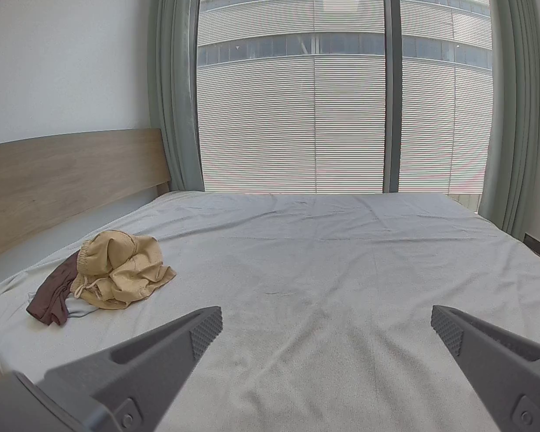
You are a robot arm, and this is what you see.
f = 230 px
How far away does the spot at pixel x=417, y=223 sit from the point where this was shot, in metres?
0.832 m.
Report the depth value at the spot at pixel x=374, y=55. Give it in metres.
1.185 m.
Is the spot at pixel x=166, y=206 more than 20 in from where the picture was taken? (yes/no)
Yes.
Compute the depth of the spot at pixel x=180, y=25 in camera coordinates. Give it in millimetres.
1239 mm.
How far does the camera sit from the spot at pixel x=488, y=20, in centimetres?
74.5 cm.
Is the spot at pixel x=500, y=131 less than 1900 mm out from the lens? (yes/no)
Yes.
